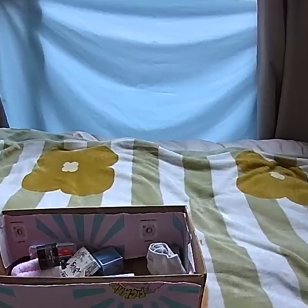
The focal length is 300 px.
Estimate how far from the lens the dark jar near 49,256 is.
A. 41 cm B. 146 cm C. 21 cm D. 77 cm
A.
How much more depth does the spot at pixel 187,201 have than the blue box near 109,260?
A. 12 cm B. 26 cm
B.
Estimate the real-world distance between the white sock near 165,258 and the blue box near 109,260.
A. 9 cm B. 5 cm
A.
